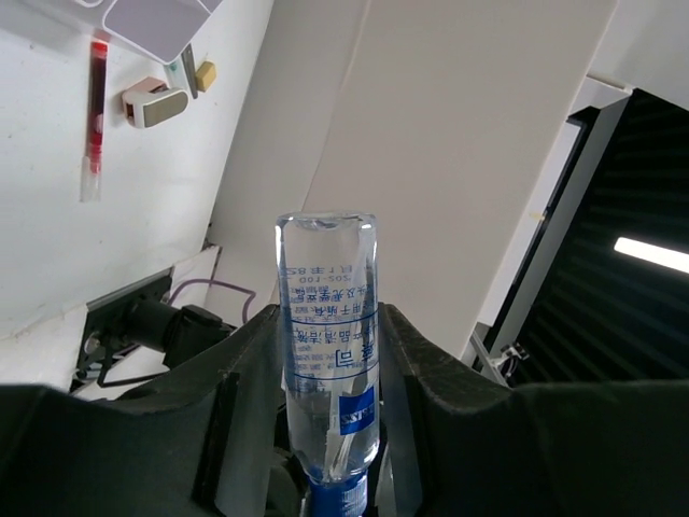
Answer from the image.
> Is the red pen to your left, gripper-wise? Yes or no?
yes
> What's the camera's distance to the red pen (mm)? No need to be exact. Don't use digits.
three hundred forty-three millimetres
